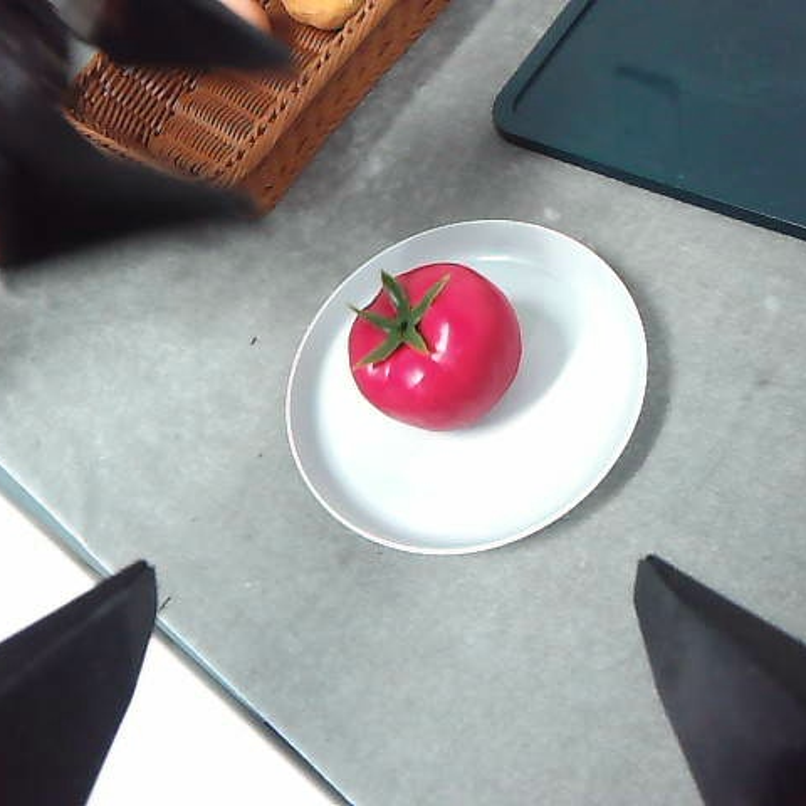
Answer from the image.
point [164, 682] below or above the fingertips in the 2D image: Below.
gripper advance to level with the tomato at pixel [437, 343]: 21.5 centimetres.
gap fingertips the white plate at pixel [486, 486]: 24.4 centimetres.
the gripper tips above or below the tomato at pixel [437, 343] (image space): Below.
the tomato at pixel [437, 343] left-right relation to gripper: Right.
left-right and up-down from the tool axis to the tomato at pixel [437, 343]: Right: 1.8 centimetres and down: 2.5 centimetres.
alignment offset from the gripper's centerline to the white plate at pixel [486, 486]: Right: 4.3 centimetres and down: 9.8 centimetres.
